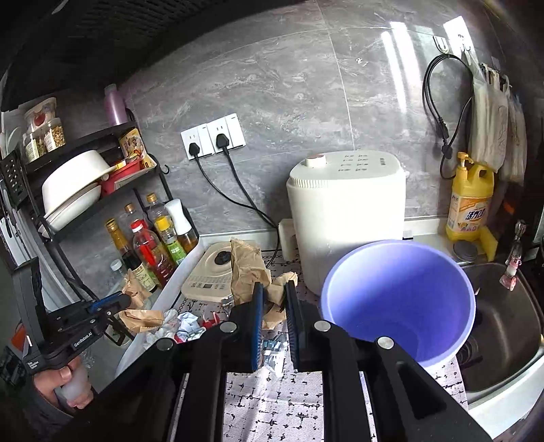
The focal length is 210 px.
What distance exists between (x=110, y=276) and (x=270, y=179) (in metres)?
0.587

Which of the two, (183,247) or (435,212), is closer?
(435,212)

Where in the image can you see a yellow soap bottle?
(471, 201)

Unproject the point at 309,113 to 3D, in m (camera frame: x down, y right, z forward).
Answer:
(-0.276, 0.085, 0.418)

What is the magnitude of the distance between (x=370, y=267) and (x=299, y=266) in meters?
0.258

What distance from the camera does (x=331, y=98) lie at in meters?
0.386

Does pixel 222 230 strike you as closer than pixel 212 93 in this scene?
No

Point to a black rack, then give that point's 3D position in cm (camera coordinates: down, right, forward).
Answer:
[105, 201], at (-7.5, -39.1, 37.2)

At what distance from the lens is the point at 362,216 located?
0.280m

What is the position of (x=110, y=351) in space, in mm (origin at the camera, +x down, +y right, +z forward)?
(317, -435, 367)

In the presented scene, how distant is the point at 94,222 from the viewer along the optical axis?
467 millimetres

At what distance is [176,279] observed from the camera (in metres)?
0.551

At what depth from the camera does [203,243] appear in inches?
26.82

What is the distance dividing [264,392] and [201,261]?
42.1 cm

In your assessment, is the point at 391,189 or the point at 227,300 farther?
the point at 227,300

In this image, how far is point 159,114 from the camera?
1.561ft

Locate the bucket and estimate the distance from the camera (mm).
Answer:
[401,299], 289 mm

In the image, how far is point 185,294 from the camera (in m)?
0.491

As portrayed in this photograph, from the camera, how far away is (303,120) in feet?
1.417

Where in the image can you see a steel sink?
(503, 323)

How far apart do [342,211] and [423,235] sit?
15.52 inches
